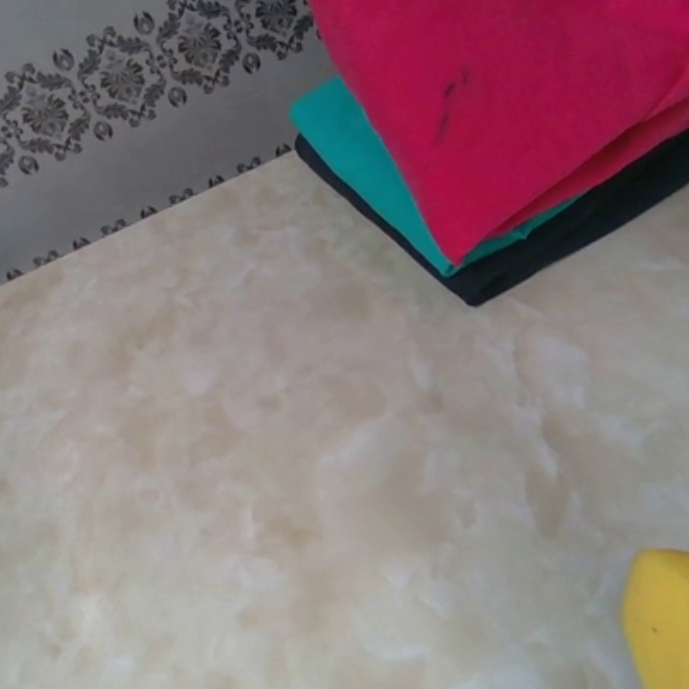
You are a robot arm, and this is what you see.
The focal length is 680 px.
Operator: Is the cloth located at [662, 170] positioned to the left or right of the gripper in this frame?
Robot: right
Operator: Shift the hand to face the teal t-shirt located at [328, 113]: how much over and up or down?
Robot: 2.4 cm right, 1.6 cm up
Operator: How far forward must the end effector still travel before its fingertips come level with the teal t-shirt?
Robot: 33.6 cm
